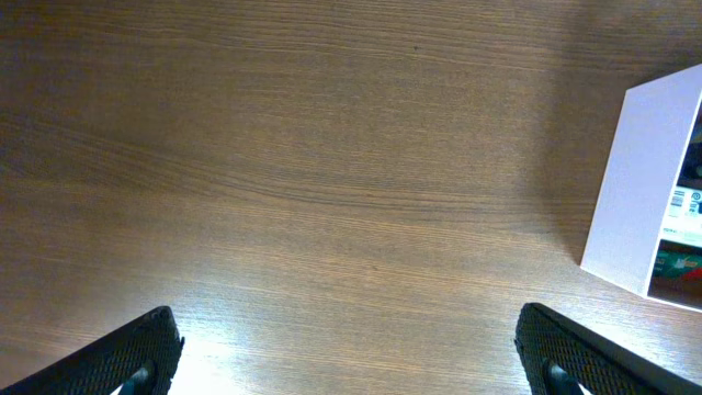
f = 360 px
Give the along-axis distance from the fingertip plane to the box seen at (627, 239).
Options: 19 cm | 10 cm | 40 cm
19 cm

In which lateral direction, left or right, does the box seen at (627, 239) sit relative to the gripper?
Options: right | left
right

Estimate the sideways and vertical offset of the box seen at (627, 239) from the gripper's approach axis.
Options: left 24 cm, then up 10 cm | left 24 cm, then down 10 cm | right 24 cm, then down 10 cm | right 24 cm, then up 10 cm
right 24 cm, then down 10 cm

